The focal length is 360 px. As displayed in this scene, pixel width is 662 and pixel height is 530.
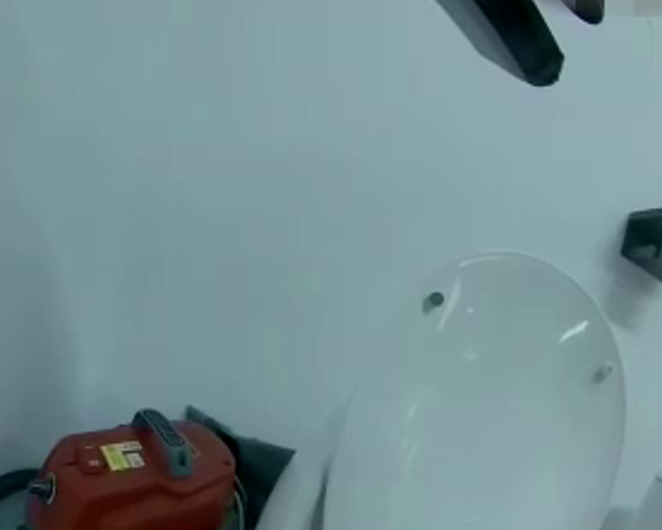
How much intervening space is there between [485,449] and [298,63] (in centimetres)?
76.7

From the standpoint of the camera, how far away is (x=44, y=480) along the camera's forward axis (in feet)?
1.009

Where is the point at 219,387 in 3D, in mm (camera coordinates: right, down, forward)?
(-227, 248, 691)

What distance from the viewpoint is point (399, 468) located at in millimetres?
349

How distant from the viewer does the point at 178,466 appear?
38.1 cm

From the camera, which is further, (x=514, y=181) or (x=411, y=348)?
(x=514, y=181)

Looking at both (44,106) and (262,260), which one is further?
(262,260)

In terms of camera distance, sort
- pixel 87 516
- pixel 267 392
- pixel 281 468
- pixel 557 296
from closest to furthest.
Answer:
pixel 87 516 < pixel 557 296 < pixel 281 468 < pixel 267 392

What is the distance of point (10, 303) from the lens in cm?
43.5

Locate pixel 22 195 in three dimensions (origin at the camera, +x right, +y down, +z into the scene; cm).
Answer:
(-45.2, -13.6, 44.3)

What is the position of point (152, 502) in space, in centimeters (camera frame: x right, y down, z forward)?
(-21.3, 28.4, 33.8)

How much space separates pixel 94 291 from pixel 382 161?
2.153 ft

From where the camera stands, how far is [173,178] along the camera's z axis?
28.46 inches

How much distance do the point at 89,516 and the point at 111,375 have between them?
0.454 m

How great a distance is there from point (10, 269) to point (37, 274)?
0.068 meters

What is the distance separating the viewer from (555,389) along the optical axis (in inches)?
15.96

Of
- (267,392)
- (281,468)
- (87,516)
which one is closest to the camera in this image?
(87,516)

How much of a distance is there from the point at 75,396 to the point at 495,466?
0.806 metres

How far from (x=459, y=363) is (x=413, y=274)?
0.348m

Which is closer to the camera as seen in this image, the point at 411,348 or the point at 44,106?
the point at 411,348

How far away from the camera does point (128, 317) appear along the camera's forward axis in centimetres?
69.6

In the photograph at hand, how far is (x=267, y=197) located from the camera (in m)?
0.729

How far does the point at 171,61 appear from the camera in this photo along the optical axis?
741mm
